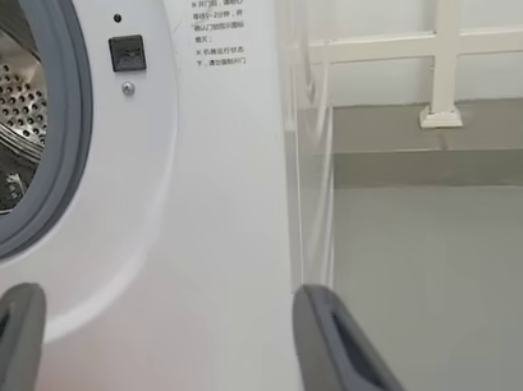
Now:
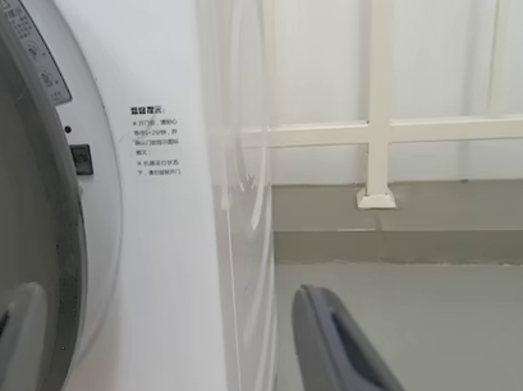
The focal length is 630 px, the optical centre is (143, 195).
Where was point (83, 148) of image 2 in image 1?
[134, 40]
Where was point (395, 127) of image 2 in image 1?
[465, 37]
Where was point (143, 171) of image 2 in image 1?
[203, 62]
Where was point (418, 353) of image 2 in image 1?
[486, 277]
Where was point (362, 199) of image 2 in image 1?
[426, 118]
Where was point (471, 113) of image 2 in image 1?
out of view
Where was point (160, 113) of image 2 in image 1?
out of view
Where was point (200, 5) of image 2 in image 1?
out of view
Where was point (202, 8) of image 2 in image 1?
out of view
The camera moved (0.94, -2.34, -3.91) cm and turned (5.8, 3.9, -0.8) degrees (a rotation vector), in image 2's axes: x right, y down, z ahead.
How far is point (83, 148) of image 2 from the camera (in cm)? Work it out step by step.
Match in image 1: (134, 40)
Lens distortion: small
Corrected for the turn = (134, 40) rotated by (-5.8, -3.9, 0.8) degrees = (93, 105)
Shift in y = 105 − 148 = -43 px
Pixels from centre = 105 − 195 = -90 px
Depth = (focal length × move down − pixels from centre × move ahead) / shift = (630 × (-2.34) − (-90) × (-3.91)) / (-43) = (-1474.2 − 351.9) / (-43) = -1826.1 / (-43) = 42.5 cm
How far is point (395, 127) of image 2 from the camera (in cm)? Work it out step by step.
Match in image 1: (465, 37)
Lens distortion: small
Corrected for the turn = (465, 37) rotated by (-5.8, -3.9, 0.8) degrees = (409, 111)
Shift in y = 111 − 127 = -16 px
Pixels from centre = 111 − 195 = -84 px
Depth = (focal length × move down − pixels from centre × move ahead) / shift = (630 × (-2.34) − (-84) × (-3.91)) / (-16) = (-1474.2 − 328.44) / (-16) = -1802.64 / (-16) = 112.7 cm
